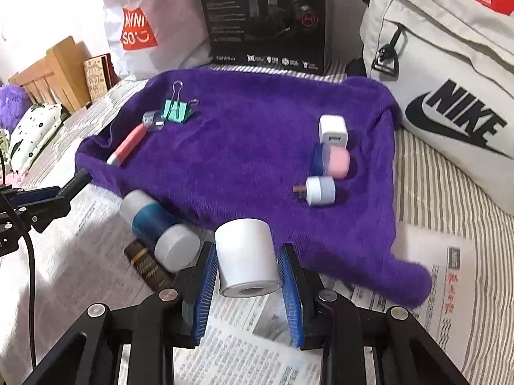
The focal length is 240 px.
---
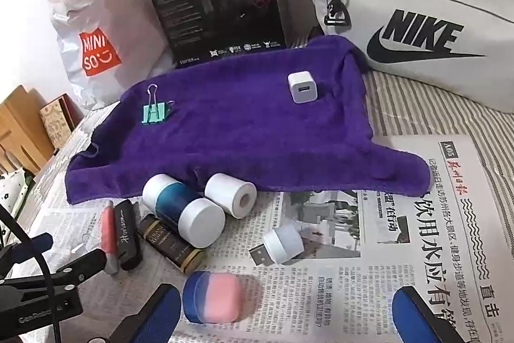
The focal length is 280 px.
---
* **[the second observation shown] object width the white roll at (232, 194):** 2.5 cm.
